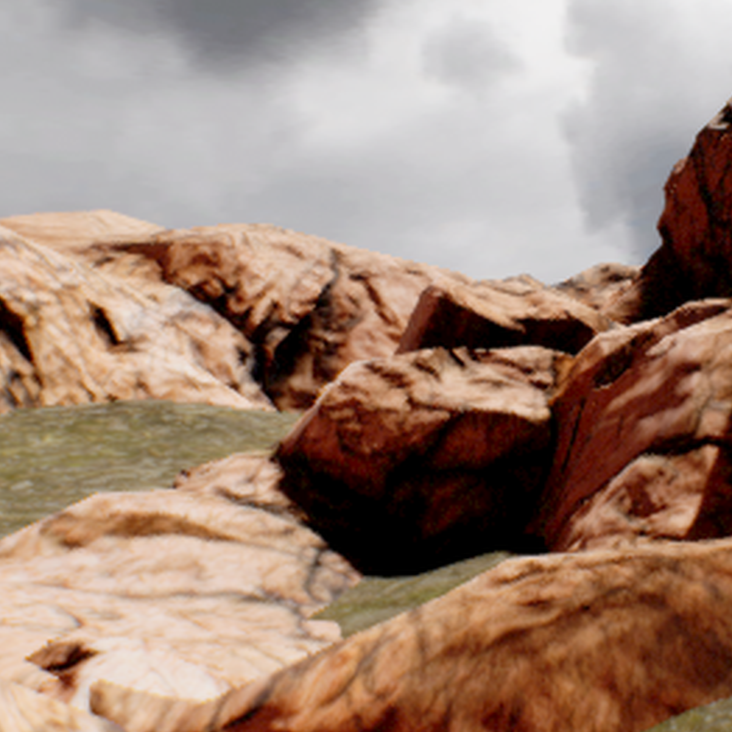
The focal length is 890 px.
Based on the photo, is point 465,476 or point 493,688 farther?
point 465,476

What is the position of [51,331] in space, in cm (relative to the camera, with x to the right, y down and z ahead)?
(-1506, -211, 4932)

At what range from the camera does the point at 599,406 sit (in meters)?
16.2

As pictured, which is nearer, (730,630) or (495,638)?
(730,630)

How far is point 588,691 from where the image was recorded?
26.0 feet

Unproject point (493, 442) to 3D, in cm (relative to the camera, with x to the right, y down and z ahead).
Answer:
(274, 153, 1850)

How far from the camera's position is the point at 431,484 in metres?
18.8

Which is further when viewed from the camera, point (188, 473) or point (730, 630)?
point (188, 473)

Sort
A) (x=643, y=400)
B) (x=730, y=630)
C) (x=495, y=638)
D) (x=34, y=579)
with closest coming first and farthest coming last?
(x=730, y=630), (x=495, y=638), (x=643, y=400), (x=34, y=579)

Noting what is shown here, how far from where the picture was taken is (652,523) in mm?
11939

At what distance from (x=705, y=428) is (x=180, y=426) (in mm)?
28630

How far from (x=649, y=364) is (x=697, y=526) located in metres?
4.60

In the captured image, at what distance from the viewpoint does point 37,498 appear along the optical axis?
26746mm

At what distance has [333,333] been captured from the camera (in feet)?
229

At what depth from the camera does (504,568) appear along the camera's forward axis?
31.7ft

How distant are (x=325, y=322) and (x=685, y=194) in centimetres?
3246

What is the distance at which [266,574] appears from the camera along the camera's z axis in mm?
17312

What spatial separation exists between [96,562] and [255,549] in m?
2.68

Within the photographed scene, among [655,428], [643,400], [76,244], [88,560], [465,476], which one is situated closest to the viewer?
[655,428]

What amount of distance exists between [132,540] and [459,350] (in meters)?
7.84

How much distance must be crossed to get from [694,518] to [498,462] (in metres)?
7.12

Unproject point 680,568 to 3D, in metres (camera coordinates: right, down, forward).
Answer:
(3.05, 1.94, 8.41)

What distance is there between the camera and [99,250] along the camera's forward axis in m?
67.1
